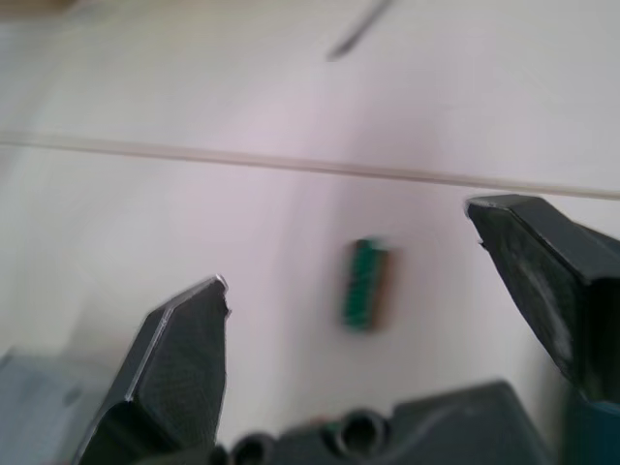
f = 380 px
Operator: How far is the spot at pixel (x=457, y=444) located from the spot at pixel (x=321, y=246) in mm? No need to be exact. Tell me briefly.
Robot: I'd say 157 mm.
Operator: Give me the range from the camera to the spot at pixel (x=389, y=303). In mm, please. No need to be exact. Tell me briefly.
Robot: Approximately 183 mm.
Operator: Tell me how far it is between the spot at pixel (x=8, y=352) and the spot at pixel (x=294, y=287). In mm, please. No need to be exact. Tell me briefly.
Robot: The distance is about 162 mm.
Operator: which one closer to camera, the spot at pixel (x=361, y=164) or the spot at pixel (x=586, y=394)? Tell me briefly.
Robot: The spot at pixel (x=586, y=394).
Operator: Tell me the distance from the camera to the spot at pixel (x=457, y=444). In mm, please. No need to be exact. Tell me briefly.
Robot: 44 mm.
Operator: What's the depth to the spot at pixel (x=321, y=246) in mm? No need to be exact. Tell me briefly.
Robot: The depth is 200 mm.
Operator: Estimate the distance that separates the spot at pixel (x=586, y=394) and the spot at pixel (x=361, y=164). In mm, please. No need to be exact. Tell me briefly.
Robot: About 167 mm.
